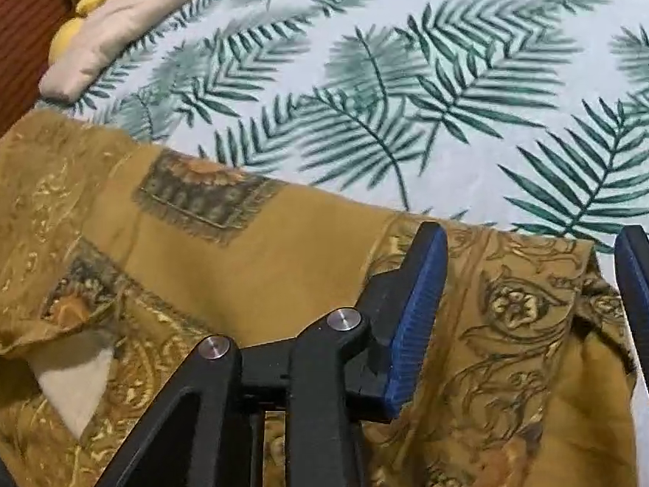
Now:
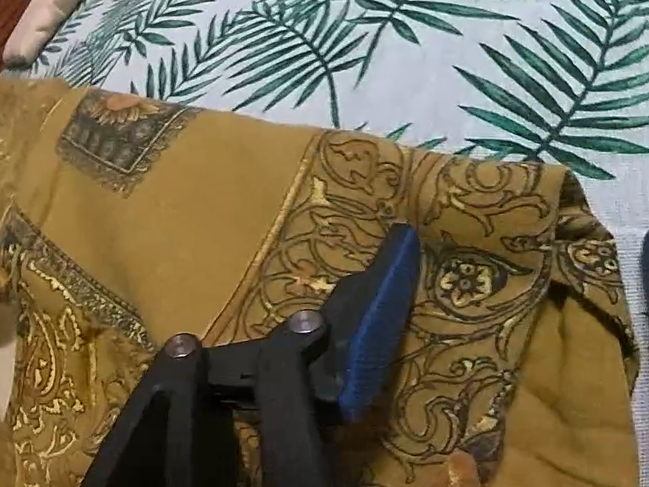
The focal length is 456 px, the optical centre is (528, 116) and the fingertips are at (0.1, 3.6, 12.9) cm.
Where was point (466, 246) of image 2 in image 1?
[518, 278]
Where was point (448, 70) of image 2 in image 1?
[493, 167]
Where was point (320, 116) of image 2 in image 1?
[392, 199]
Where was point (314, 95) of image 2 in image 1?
[384, 181]
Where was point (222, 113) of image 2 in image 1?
[304, 187]
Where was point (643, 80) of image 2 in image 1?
[641, 180]
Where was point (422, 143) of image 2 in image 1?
[478, 224]
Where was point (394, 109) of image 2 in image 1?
[453, 197]
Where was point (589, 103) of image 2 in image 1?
[601, 197]
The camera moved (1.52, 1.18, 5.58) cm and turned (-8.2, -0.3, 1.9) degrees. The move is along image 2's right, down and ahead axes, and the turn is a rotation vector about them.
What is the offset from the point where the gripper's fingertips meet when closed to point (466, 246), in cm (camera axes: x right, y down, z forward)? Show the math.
Match in image 1: (518, 278)
Lens distortion: small
Without the rotation = (518, 278) rotated by (8.2, 0.3, -1.9) degrees = (525, 208)
Disparity in x = 525 - 466 = 59 px
Pixels from centre = 525 - 528 = -3 px
Depth = (focal length * move right - pixels from centre * move ahead) / disparity = (456 * 1.52 - (-3) * 5.58) / 59 = (693.12 - (-16.74)) / 59 = 709.86 / 59 = 12.0 cm
Right of the camera = (x - centre x) * depth / focal length = (466 - 528) * 12.0 / 456 = -1.6 cm
Down from the camera = (y - centre y) * depth / focal length = (246 - 116) * 12.0 / 456 = 3.4 cm
From the fingertips = (right, down, depth) - fingertips = (-1.6, 3.4, 12.0) - (0.1, 3.6, 12.9) = (-1.7, -0.2, -0.9) cm
Would the fingertips close on that exact spot? yes
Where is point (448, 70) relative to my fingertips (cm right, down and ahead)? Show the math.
Match in image 1: (493, 167)
Lens distortion: small
Without the rotation = (493, 167) rotated by (8.2, 0.3, -1.9) degrees = (496, 103)
Disparity in x = 496 - 448 = 48 px
Pixels from centre = 496 - 528 = -32 px
Depth = (focal length * move right - pixels from centre * move ahead) / disparity = (456 * 1.52 - (-32) * 5.58) / 48 = (693.12 - (-178.56)) / 48 = 871.68 / 48 = 18.2 cm
Right of the camera = (x - centre x) * depth / focal length = (448 - 528) * 18.2 / 456 = -3.2 cm
Down from the camera = (y - centre y) * depth / focal length = (70 - 116) * 18.2 / 456 = -1.8 cm
From the fingertips = (right, down, depth) - fingertips = (-3.2, -1.8, 18.2) - (0.1, 3.6, 12.9) = (-3.3, -5.4, 5.3) cm
Would the fingertips close on that exact spot? no
